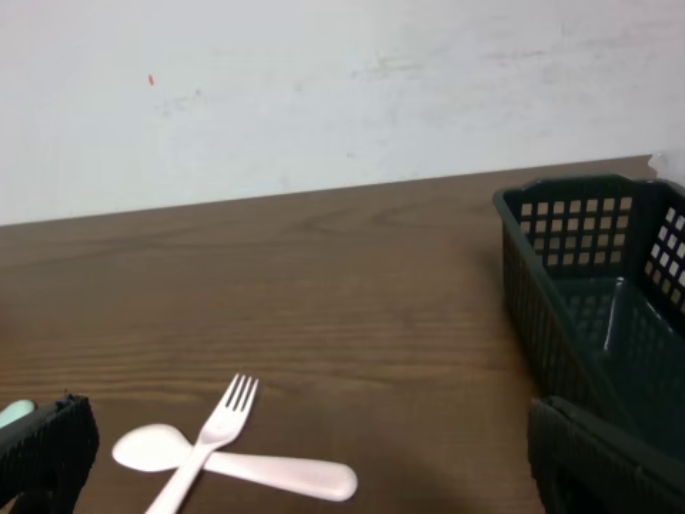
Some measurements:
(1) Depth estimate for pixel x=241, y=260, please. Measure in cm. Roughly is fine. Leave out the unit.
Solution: 48
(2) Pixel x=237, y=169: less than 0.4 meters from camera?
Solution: no
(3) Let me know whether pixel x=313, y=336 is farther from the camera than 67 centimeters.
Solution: no
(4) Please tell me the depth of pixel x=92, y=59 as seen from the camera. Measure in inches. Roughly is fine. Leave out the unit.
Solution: 21
